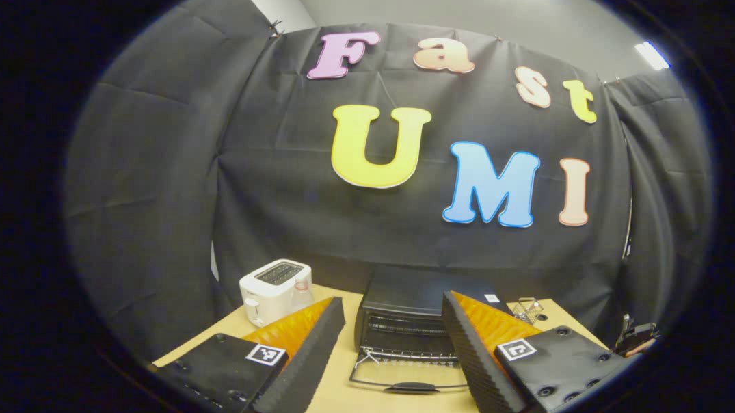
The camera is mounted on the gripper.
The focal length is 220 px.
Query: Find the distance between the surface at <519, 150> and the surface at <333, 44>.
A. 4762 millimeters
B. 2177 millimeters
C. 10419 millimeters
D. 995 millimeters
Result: D
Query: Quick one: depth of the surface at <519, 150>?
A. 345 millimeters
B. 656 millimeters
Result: B
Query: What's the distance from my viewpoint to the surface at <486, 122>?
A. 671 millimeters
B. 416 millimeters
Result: A
